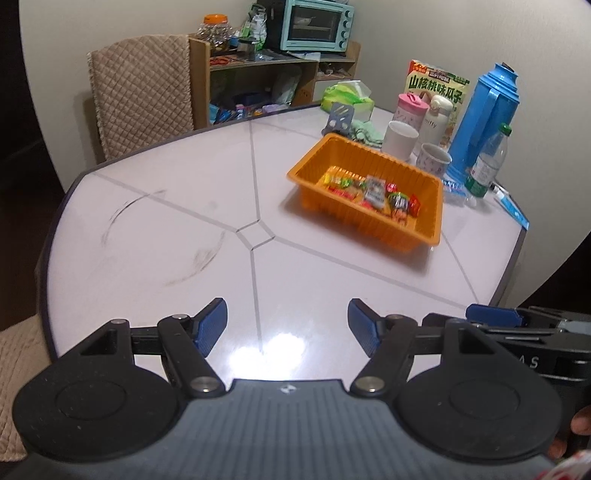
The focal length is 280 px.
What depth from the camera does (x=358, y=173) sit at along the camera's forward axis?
604 millimetres

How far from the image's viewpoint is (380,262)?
0.457 metres

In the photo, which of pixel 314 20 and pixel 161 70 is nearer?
pixel 161 70

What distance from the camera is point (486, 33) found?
77.4cm

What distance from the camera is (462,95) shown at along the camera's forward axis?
0.665m

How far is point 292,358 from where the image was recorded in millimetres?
335

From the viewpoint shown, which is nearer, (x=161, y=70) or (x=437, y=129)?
(x=437, y=129)

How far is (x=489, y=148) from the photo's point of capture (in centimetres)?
50.4

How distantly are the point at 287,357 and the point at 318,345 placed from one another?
0.144 ft

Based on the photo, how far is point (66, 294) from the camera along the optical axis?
1.063 feet

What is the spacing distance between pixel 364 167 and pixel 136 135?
3.261 ft

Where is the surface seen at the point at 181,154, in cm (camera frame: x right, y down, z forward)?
(-25.9, -19.5, 58.5)

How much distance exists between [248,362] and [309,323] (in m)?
0.098

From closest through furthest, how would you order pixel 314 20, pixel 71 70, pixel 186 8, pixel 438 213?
pixel 438 213 < pixel 71 70 < pixel 186 8 < pixel 314 20

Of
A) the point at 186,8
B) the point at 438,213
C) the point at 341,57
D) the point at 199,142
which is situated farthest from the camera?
the point at 341,57

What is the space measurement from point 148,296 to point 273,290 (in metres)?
0.181

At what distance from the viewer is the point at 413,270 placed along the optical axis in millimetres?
456

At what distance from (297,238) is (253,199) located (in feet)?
0.383

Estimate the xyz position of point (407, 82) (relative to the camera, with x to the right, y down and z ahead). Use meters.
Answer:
(0.344, -0.475, 0.714)

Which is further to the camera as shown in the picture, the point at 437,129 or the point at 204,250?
the point at 437,129

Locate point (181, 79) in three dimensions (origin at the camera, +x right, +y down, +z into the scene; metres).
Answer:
(-0.487, -0.688, 0.996)

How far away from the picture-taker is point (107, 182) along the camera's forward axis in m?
0.493

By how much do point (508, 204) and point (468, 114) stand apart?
0.923 feet
